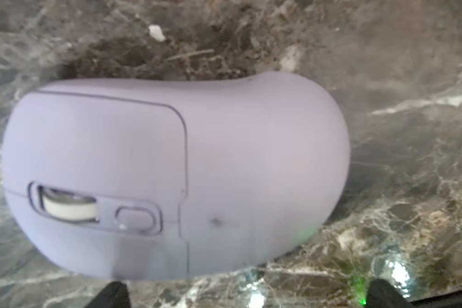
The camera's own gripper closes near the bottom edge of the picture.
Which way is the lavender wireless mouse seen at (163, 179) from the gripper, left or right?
left
